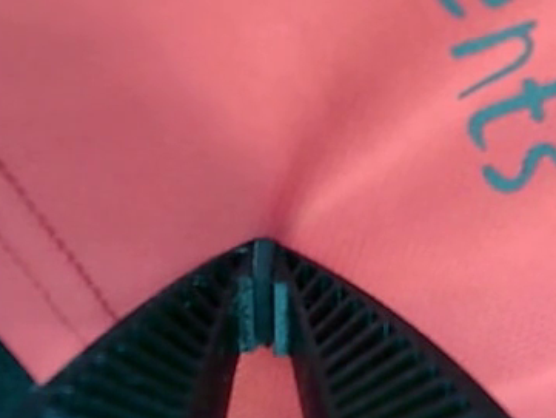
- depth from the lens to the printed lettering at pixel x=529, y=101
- roughly 5.3 inches
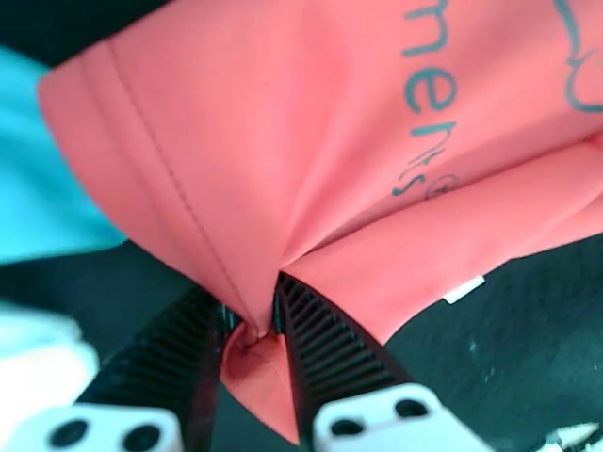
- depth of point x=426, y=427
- roughly 2.9 inches
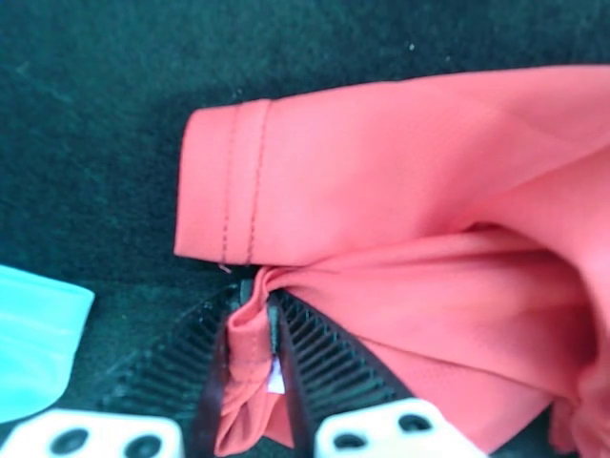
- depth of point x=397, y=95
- roughly 5.3 inches
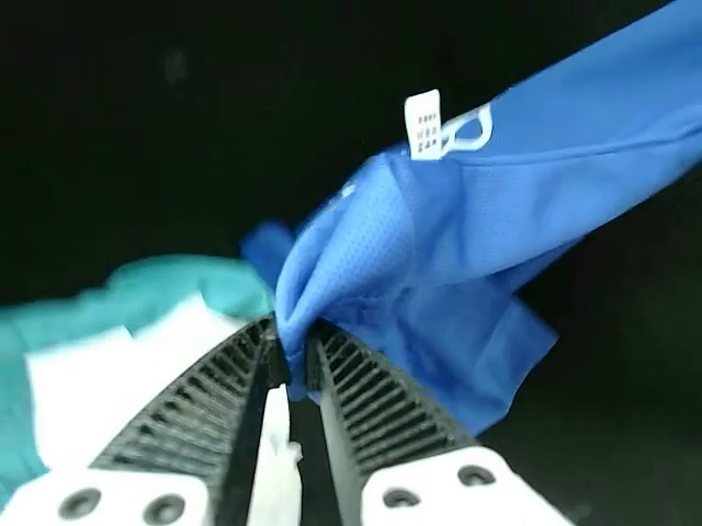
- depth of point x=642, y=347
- roughly 11.1 inches
